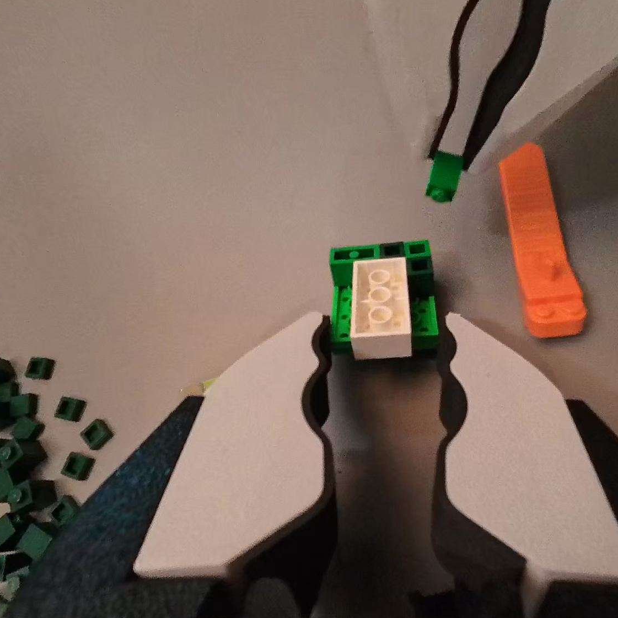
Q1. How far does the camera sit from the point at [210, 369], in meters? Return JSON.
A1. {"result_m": 0.164}

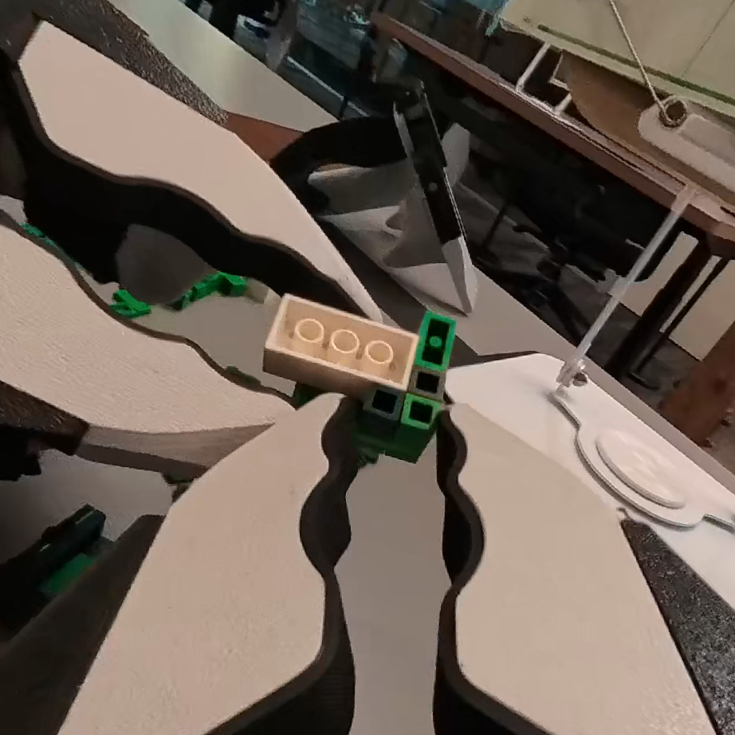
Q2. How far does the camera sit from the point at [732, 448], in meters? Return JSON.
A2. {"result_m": 2.588}

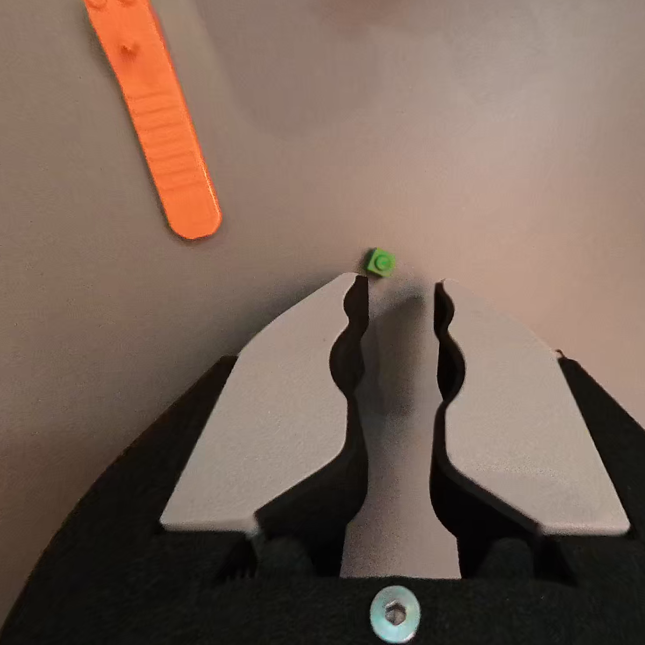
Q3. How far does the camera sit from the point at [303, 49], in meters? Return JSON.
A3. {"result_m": 0.142}

